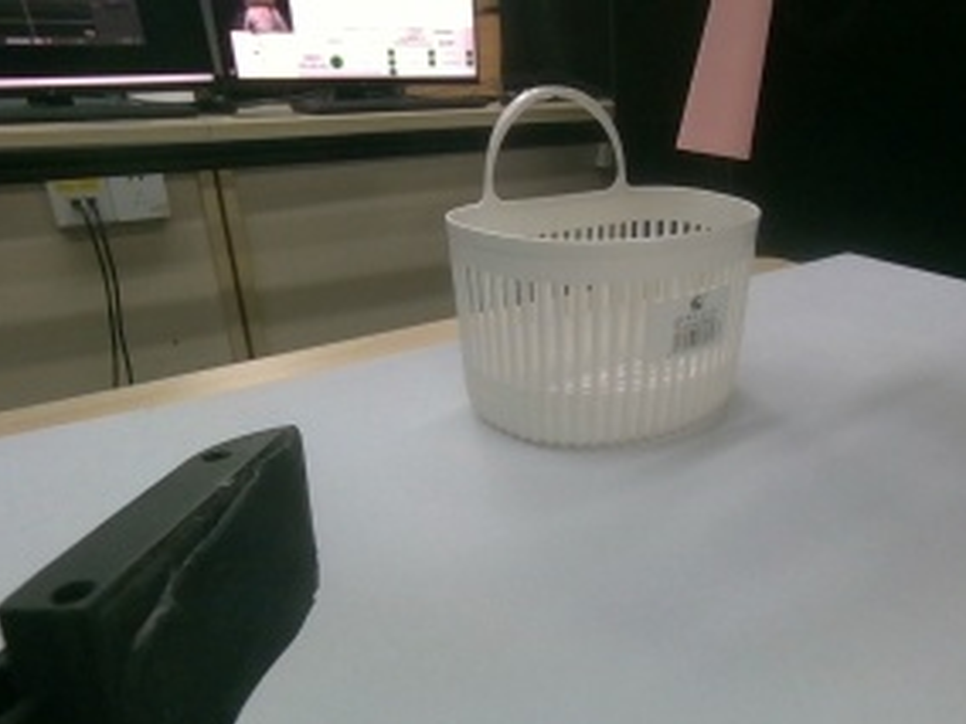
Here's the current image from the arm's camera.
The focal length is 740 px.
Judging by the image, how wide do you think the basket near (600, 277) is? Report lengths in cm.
I'd put it at 14.1 cm.
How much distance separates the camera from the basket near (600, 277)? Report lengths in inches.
Roughly 12.1 in from the viewpoint.
